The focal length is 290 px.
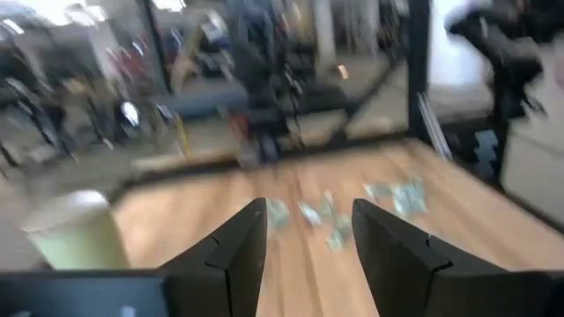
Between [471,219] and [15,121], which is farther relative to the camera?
[15,121]

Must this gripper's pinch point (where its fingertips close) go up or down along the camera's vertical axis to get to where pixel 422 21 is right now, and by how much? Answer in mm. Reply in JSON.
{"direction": "up", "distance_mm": 314}

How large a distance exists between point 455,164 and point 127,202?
2.266 feet

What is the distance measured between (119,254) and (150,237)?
0.085 metres

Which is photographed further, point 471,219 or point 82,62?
point 82,62

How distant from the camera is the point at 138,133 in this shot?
3.610 metres

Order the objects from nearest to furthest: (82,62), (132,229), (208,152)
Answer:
(132,229), (208,152), (82,62)

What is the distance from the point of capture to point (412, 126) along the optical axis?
0.670 metres

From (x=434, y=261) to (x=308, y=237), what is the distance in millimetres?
385

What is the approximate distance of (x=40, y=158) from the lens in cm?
349.4

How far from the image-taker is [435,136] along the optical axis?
0.603 metres

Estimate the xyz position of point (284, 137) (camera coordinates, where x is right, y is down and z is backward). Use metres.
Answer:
(-0.001, -0.057, -0.693)

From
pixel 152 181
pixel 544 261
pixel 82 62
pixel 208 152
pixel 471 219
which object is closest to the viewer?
pixel 544 261

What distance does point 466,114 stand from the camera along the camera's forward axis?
59.4 cm

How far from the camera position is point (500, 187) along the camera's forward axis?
470 mm

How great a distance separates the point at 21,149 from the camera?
3.463 metres

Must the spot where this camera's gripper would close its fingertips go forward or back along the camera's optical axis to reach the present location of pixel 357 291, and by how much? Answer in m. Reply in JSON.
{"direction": "forward", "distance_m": 0.223}

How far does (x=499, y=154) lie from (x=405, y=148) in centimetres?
17.6

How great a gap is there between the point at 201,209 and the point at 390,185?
1.197 feet

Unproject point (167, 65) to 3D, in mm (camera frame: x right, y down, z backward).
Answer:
(-378, -310, -921)

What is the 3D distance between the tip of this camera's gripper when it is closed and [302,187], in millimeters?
466

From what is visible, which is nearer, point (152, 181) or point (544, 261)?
point (544, 261)

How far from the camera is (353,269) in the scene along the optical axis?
36.4 centimetres

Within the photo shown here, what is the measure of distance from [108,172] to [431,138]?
11.327 feet

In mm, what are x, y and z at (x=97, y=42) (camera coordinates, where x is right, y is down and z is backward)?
(-2030, -1285, -3063)

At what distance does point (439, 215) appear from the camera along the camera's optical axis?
43.1 centimetres

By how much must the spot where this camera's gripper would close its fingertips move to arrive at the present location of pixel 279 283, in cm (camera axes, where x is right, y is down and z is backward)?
(-1.6, 13.7, -25.2)
